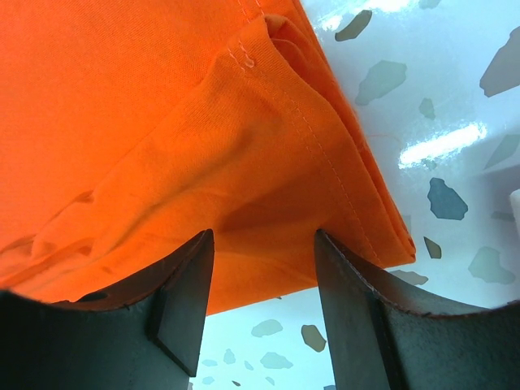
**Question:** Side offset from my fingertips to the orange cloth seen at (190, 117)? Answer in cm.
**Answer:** About 3cm to the left, I think.

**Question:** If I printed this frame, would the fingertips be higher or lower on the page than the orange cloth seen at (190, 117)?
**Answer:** In the frame, the fingertips appear lower than the orange cloth seen at (190, 117).

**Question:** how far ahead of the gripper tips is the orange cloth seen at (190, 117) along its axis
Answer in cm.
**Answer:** 3cm or so.

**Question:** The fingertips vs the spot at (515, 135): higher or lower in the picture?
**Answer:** In the picture, the fingertips appear lower than the spot at (515, 135).

